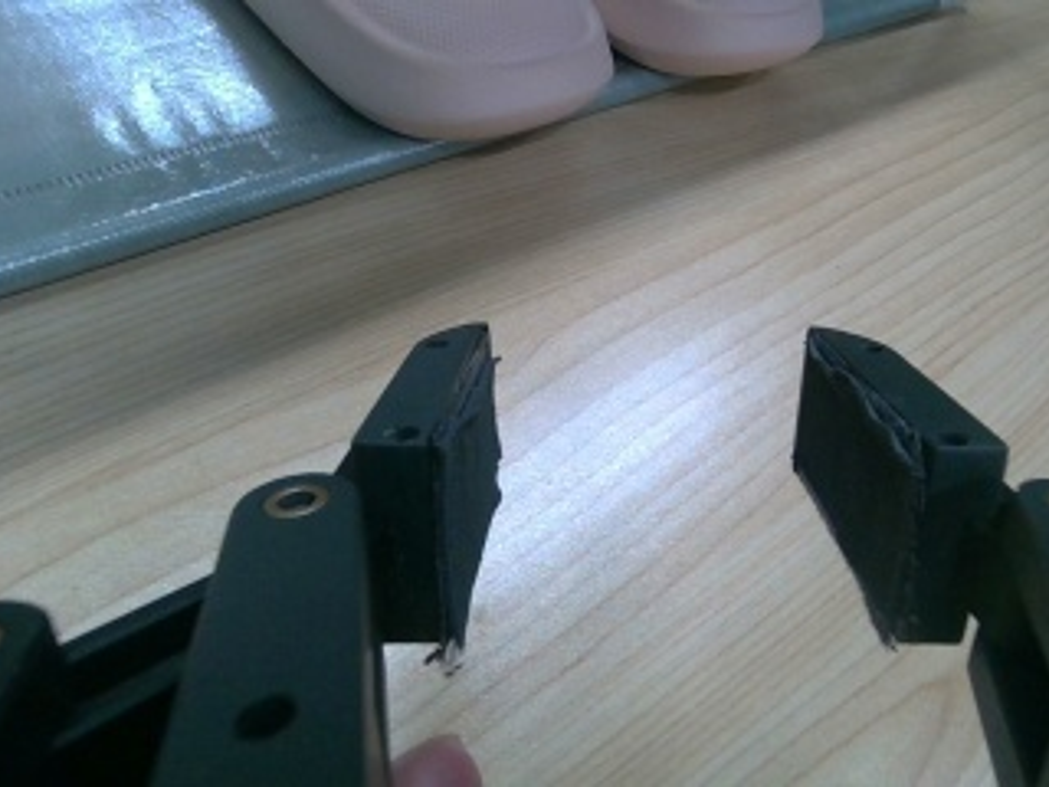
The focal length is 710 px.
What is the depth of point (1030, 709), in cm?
6.9
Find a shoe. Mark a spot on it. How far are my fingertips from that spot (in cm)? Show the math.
Where the fingertips would meet: pixel (666, 406), depth ≈ 11.2 cm
Shoe: pixel (460, 70), depth ≈ 19.2 cm
Forward = object depth - fingertip depth = 19.2 - 11.2 = 8.0 cm
Right of the fingertips ≈ -4.9 cm
Down from the fingertips ≈ -9.0 cm
Total distance = √(forward² + right² + down²) = √(8.0² + (-4.9)² + (-9.0)²) = 13.0 cm
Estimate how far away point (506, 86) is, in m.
0.199
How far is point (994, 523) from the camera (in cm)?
7.9
